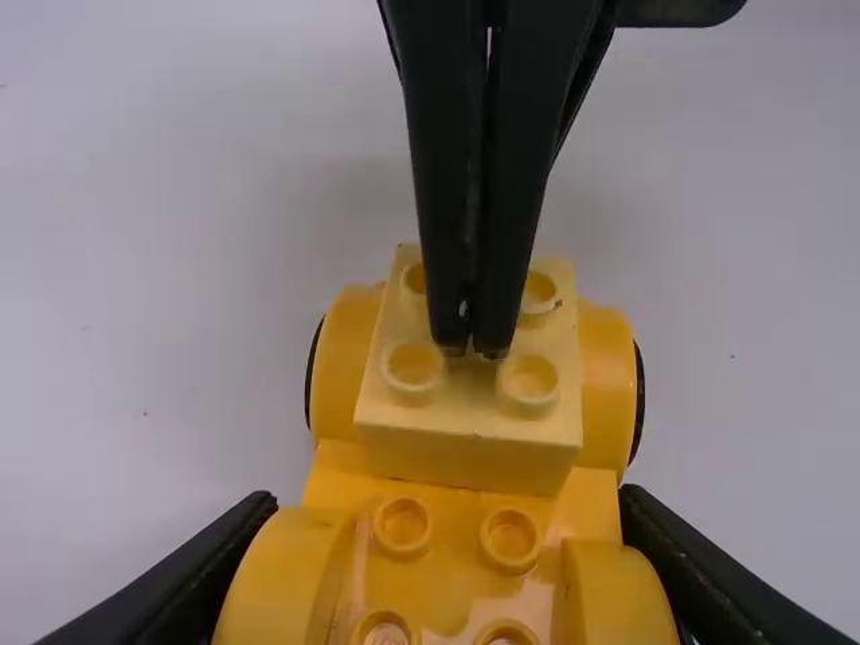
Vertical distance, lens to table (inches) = 4.0
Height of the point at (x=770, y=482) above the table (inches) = 0.0
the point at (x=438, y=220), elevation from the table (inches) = 2.5
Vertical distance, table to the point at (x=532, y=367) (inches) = 1.6
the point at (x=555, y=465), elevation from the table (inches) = 1.3
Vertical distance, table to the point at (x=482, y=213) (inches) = 2.5
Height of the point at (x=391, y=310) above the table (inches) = 1.7
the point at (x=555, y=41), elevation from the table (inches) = 3.1
